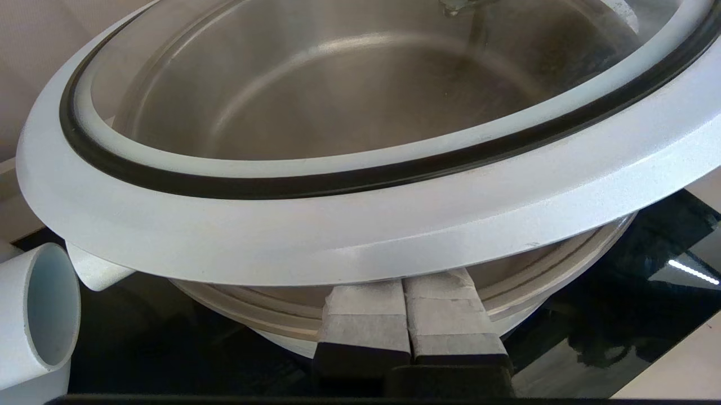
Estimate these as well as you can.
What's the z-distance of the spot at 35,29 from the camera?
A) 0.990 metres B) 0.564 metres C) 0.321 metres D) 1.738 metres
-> C
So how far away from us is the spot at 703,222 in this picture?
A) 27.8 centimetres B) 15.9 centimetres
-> A
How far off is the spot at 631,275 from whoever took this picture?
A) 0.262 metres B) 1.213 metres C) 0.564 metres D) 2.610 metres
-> A
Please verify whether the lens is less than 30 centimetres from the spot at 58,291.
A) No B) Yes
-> B
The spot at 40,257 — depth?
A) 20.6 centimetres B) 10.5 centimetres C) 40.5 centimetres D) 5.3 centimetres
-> A
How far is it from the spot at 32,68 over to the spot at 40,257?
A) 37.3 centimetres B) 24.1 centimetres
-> B
